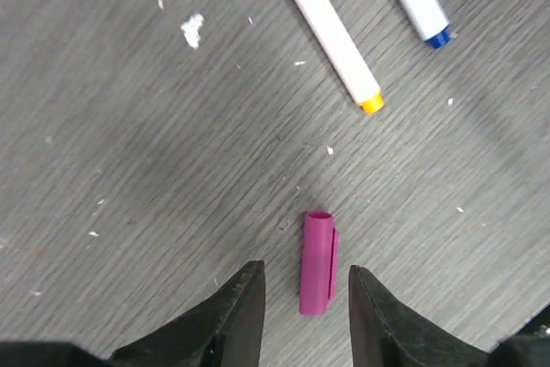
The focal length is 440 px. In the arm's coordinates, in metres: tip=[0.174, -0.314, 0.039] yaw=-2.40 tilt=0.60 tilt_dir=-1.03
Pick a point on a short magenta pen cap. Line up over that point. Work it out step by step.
Short magenta pen cap: at (319, 256)
Going straight down, the gripper lands at: (297, 247)
Gap right in the image ≈ 0.009 m
Gap up in the image ≈ -0.002 m
Image right, in the arm's axes = (cos(yaw), sin(yaw)) = (cos(-2.40), sin(-2.40)) = (-0.737, -0.675)
Image up, in the arm's axes = (-sin(yaw), cos(yaw)) = (0.675, -0.737)
Move = gap right × image right + gap up × image up = 0.009 × (-0.737, -0.675) + (-0.002) × (0.675, -0.737) = (-0.008, -0.005) m
Goal = tip + move = (0.174, -0.314) + (-0.008, -0.005) = (0.166, -0.319) m
Length of the move = √((-0.008)² + (-0.005)²) = 0.009 m
Already lined up (within 0.02 m)? 0.009 < 0.02, so yes
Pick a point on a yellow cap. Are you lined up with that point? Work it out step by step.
Yellow cap: at (375, 103)
Going straight down, the gripper lands at: (297, 247)
Gap right in the image ≈ 0.027 m
Gap up in the image ≈ 0.055 m
Image right, in the arm's axes = (cos(yaw), sin(yaw)) = (cos(-2.40), sin(-2.40)) = (-0.737, -0.675)
Image up, in the arm's axes = (-sin(yaw), cos(yaw)) = (0.675, -0.737)
Move = gap right × image right + gap up × image up = 0.027 × (-0.737, -0.675) + 0.055 × (0.675, -0.737) = (0.017, -0.059) m
Goal = tip + move = (0.174, -0.314) + (0.017, -0.059) = (0.191, -0.373) m
Length of the move = √(0.017² + (-0.059)²) = 0.061 m
Lined up (within 0.02 m)? 0.061 ≥ 0.02, so no
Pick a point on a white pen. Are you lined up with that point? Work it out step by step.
White pen: at (331, 27)
Going straight down, the gripper lands at: (297, 247)
Gap right in the image ≈ 0.011 m
Gap up in the image ≈ 0.080 m
Image right, in the arm's axes = (cos(yaw), sin(yaw)) = (cos(-2.40), sin(-2.40)) = (-0.737, -0.675)
Image up, in the arm's axes = (-sin(yaw), cos(yaw)) = (0.675, -0.737)
Move = gap right × image right + gap up × image up = 0.011 × (-0.737, -0.675) + 0.080 × (0.675, -0.737) = (0.046, -0.066) m
Goal = tip + move = (0.174, -0.314) + (0.046, -0.066) = (0.220, -0.380) m
Length of the move = √(0.046² + (-0.066)²) = 0.080 m
Lined up (within 0.02 m)? 0.080 ≥ 0.02, so no
